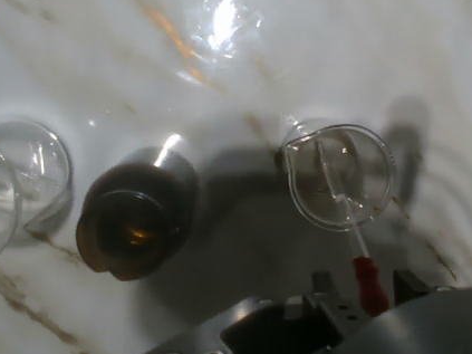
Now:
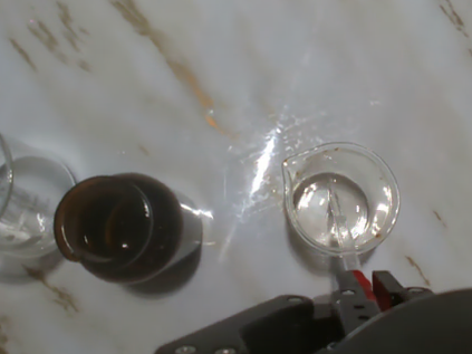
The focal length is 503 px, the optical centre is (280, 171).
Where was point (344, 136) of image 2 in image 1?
[332, 83]
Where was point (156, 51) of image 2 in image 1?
out of view
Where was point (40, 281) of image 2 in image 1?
[46, 243]
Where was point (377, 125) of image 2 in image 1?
[365, 70]
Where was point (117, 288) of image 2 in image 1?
hidden
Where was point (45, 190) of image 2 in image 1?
[32, 155]
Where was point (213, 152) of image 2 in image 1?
[201, 106]
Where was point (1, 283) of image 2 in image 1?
[7, 247]
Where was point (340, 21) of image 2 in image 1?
out of view
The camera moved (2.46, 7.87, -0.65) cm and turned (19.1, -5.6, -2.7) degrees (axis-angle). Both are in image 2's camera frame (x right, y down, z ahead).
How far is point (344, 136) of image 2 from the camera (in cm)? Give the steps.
Same point in image 1: (332, 83)
Lens distortion: small
With the camera's turn undone = (332, 83) rotated by (-19.1, 5.6, 2.7) degrees = (383, 256)
Shift in y = 256 - 136 = 120 px
Pixels from centre = 256 - 171 = 85 px
Depth = (focal length * move down - pixels from centre * move ahead) / shift = (503 * 7.87 - 85 * (-0.65)) / 120 = (3958.61 - (-55.25)) / 120 = 4013.86 / 120 = 33.4 cm
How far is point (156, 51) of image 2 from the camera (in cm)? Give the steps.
Same point in image 1: out of view, so can't triangulate
Depth by eye: about 34.2 cm
